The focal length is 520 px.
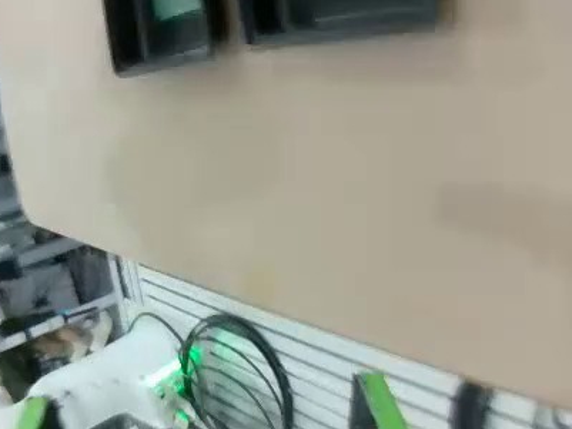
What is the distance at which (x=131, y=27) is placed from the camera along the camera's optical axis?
0.432 metres

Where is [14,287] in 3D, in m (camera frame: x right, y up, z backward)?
(-1.544, -0.398, -2.650)

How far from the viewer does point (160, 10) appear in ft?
1.373

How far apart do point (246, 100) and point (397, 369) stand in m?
0.337

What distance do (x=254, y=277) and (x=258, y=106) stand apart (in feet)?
0.469

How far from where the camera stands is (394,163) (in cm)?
30.9

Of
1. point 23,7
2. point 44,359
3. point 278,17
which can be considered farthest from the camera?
point 44,359

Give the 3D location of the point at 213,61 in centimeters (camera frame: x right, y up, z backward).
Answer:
(-5.5, 12.1, -39.2)

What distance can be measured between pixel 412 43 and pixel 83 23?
1.280 ft

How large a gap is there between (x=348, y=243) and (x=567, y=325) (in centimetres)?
15.4

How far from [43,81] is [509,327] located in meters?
0.616

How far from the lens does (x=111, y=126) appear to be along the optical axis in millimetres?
524

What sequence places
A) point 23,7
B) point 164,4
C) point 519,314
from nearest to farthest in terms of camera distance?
point 519,314 → point 164,4 → point 23,7

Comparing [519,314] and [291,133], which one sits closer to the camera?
[519,314]

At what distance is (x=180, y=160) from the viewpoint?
1.498ft

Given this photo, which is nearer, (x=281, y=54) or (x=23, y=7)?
(x=281, y=54)

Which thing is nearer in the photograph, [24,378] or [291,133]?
[291,133]

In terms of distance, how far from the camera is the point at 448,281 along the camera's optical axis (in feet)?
0.992

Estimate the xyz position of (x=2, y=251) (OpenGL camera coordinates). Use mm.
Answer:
(-1341, -157, -2190)

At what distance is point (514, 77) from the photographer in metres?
0.243

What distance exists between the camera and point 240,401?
2.481 ft

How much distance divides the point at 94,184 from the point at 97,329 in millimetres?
2304

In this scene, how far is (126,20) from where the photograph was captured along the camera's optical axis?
1.404 feet
